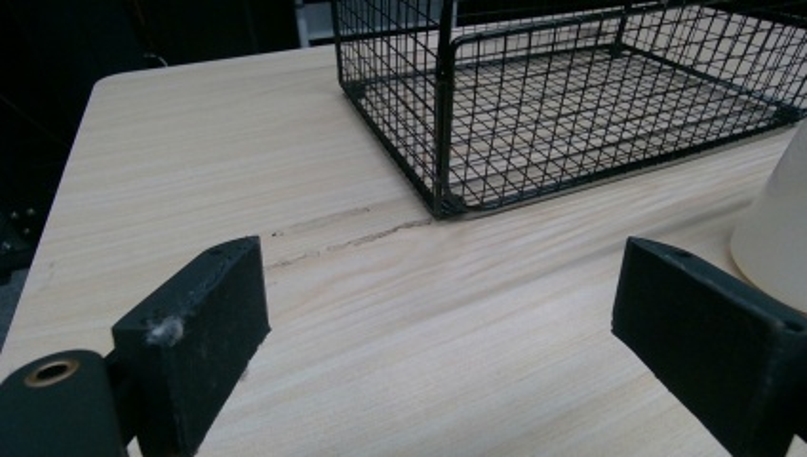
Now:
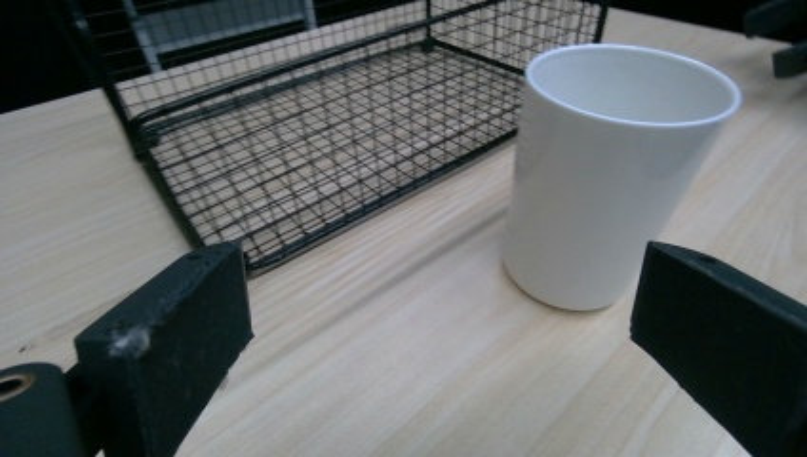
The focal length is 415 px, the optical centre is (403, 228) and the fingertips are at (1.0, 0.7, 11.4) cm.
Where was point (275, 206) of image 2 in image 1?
[484, 163]
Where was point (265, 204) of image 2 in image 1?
[474, 160]
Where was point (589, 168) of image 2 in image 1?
out of view
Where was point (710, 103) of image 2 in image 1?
out of view
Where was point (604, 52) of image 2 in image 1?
out of view
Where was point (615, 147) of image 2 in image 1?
out of view
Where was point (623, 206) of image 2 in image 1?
out of view
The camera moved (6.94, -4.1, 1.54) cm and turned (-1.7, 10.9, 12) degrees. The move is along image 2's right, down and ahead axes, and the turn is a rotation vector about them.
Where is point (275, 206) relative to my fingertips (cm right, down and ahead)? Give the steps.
In image 1: (484, 163)
Lens distortion: small
Without the rotation = (484, 163) rotated by (1.7, -10.9, -12) degrees = (389, 144)
Disparity in x = 389 - 275 = 114 px
Pixels from centre = 389 - 403 = -14 px
Depth = (focal length * move right - pixels from centre * move ahead) / disparity = (415 * 6.94 - (-14) * 1.54) / 114 = (2880.1 - (-21.56)) / 114 = 2901.66 / 114 = 25.5 cm
Right of the camera = (x - centre x) * depth / focal length = (275 - 403) * 25.5 / 415 = -7.9 cm
Down from the camera = (y - centre y) * depth / focal length = (206 - 228) * 25.5 / 415 = -1.4 cm
From the fingertips = (right, down, depth) - fingertips = (-7.9, -1.4, 25.5) - (1.0, 0.7, 11.4) = (-8.9, -2.1, 14.1) cm
Is that point where the fingertips would close? no
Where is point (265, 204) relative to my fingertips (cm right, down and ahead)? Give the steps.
In image 1: (474, 160)
Lens distortion: small
Without the rotation = (474, 160) rotated by (1.7, -10.9, -12) degrees = (378, 143)
Disparity in x = 378 - 265 = 113 px
Pixels from centre = 378 - 403 = -25 px
Depth = (focal length * move right - pixels from centre * move ahead) / disparity = (415 * 6.94 - (-25) * 1.54) / 113 = (2880.1 - (-38.5)) / 113 = 2918.6 / 113 = 25.8 cm
Right of the camera = (x - centre x) * depth / focal length = (265 - 403) * 25.8 / 415 = -8.6 cm
Down from the camera = (y - centre y) * depth / focal length = (204 - 228) * 25.8 / 415 = -1.5 cm
From the fingertips = (right, down, depth) - fingertips = (-8.6, -1.5, 25.8) - (1.0, 0.7, 11.4) = (-9.6, -2.2, 14.4) cm
Is that point where the fingertips would close? no
